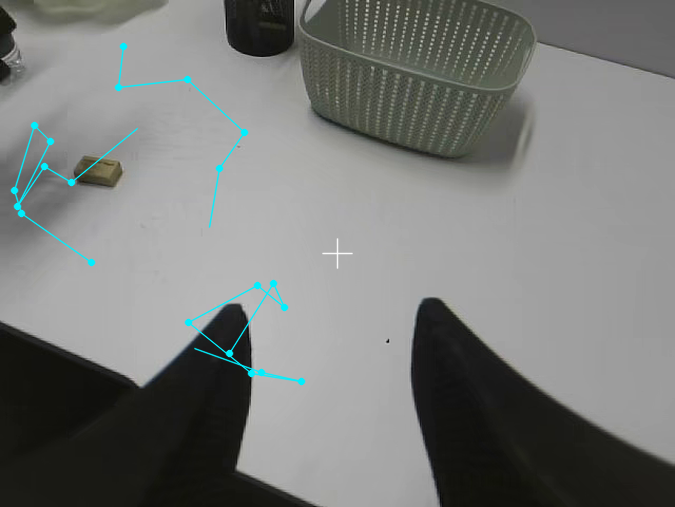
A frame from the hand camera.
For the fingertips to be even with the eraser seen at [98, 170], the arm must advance 33 centimeters.
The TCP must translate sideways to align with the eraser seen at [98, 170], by 19 centimeters to the left.
